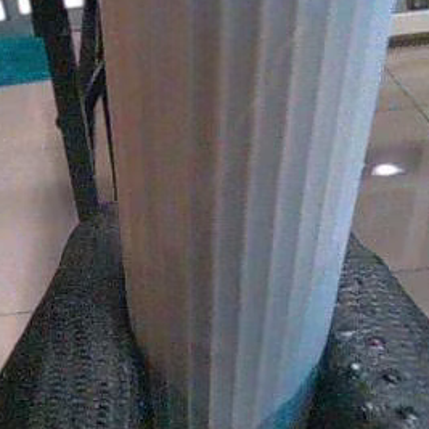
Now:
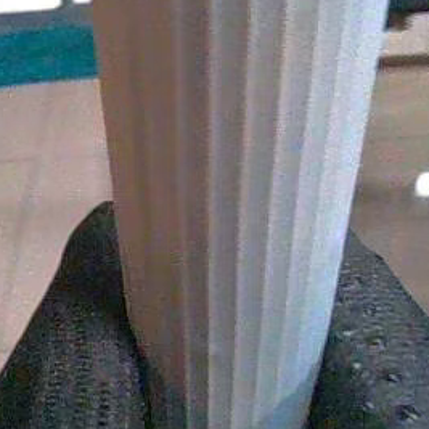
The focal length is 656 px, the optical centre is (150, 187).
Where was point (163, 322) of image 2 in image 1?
on the gripper
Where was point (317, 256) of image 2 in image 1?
on the gripper
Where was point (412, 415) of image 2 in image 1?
on the gripper
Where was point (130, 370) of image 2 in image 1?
on the gripper
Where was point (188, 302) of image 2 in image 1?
on the gripper
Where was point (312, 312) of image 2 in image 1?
on the gripper
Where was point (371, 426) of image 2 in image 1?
on the gripper
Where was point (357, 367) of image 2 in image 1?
on the gripper
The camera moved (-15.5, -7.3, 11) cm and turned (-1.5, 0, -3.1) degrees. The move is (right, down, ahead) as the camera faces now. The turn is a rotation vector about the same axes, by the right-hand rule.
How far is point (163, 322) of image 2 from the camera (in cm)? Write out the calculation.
Same point in image 1: it moves with the camera, so can't triangulate
Depth ≈ 6.4 cm
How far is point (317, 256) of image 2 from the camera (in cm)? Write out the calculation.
Same point in image 1: it moves with the camera, so can't triangulate
Depth ≈ 5.9 cm
